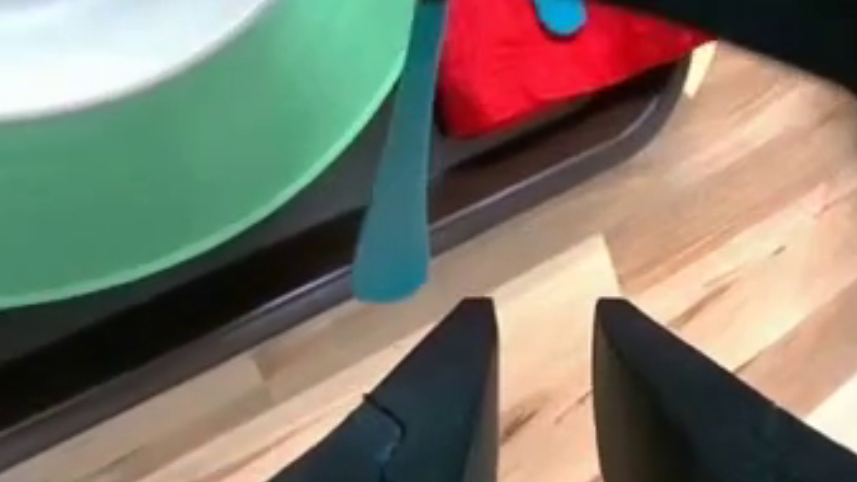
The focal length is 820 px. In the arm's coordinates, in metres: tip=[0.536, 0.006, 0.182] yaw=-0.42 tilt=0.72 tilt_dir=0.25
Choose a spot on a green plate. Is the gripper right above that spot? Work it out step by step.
Green plate: pixel (44, 232)
Going straight down, the gripper lands at: (212, 300)
Offset right in the image ≈ -0.045 m
Offset up in the image ≈ 0.018 m
Image right, in the arm's axes = (cos(yaw), sin(yaw)) = (cos(-0.42), sin(-0.42)) = (0.913, -0.408)
Image up, in the arm's axes = (-sin(yaw), cos(yaw)) = (0.408, 0.913)
Move = offset right * image right + offset up * image up = -0.045 * (0.913, -0.408) + 0.018 * (0.408, 0.913) = (-0.034, 0.035) m
New position = tip + move = (0.536, 0.006) + (-0.034, 0.035) = (0.502, 0.041) m
Distance to move = sqrt((-0.034)^2 + 0.035^2) = 0.049 m
Lined up (within 0.02 m)? 0.049 >= 0.02, so no
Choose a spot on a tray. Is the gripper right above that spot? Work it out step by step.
Tray: pixel (44, 381)
Going straight down, the gripper lands at: (212, 300)
Offset right in the image ≈ -0.042 m
Offset up in the image ≈ -0.021 m
Image right, in the arm's axes = (cos(yaw), sin(yaw)) = (cos(-0.42), sin(-0.42)) = (0.913, -0.408)
Image up, in the arm's axes = (-sin(yaw), cos(yaw)) = (0.408, 0.913)
Move = offset right * image right + offset up * image up = -0.042 * (0.913, -0.408) + (-0.021) * (0.408, 0.913) = (-0.047, -0.002) m
New position = tip + move = (0.536, 0.006) + (-0.047, -0.002) = (0.489, 0.004) m
Distance to move = sqrt((-0.047)^2 + (-0.002)^2) = 0.047 m
Lined up (within 0.02 m)? 0.047 >= 0.02, so no
